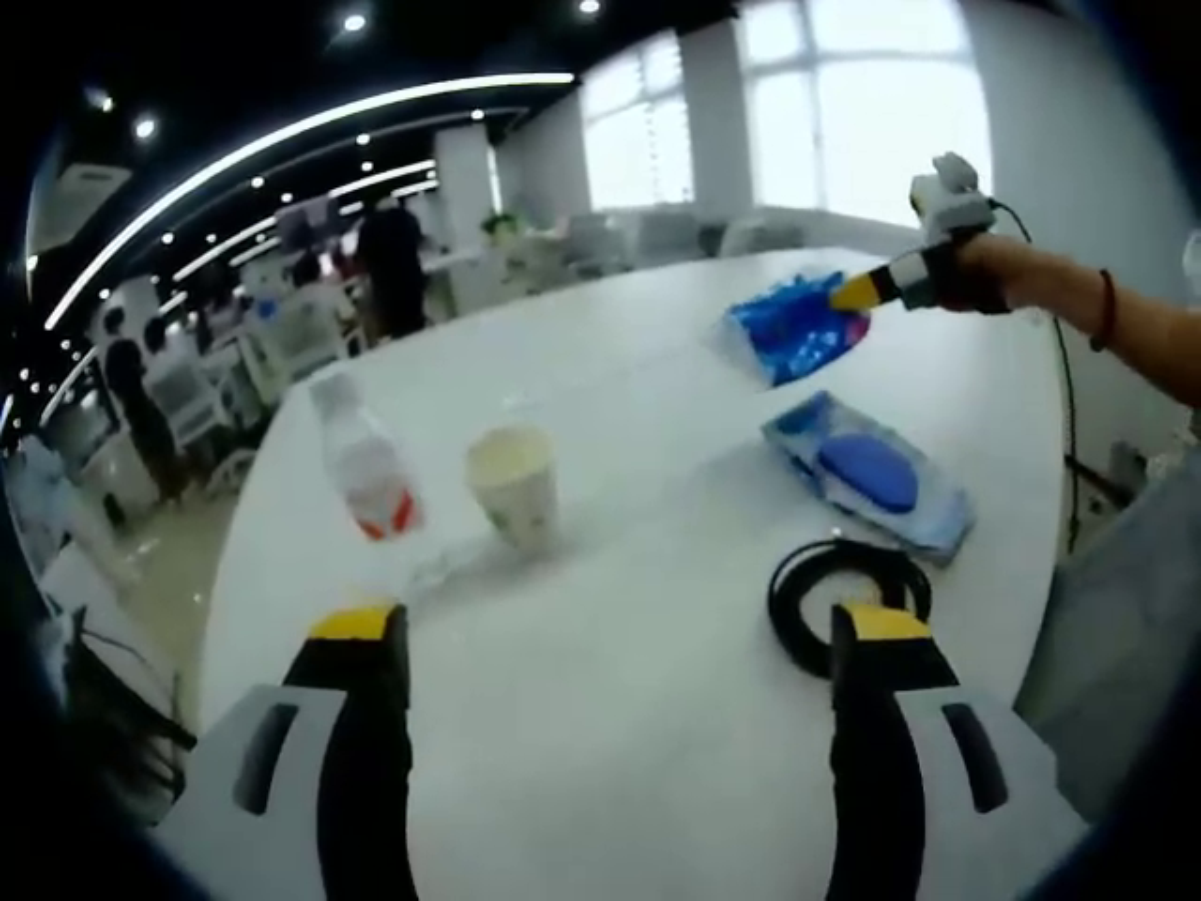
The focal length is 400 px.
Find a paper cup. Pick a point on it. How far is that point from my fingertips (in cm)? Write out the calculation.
Where the fingertips would meet: at (608, 594), depth ≈ 12.4 cm
Paper cup: at (511, 460), depth ≈ 28.3 cm
Ahead = object depth − fingertip depth = 28.3 − 12.4 = 15.9 cm
Right of the fingertips ≈ -7.4 cm
Down from the fingertips ≈ -3.6 cm
Distance = √(ahead² + right² + down²) = √(15.9² + (-7.4)² + (-3.6)²) = 17.9 cm
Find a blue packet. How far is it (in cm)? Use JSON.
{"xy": [790, 327], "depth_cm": 28.6}
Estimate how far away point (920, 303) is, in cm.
24.4
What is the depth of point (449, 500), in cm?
35.2
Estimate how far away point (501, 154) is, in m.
4.824
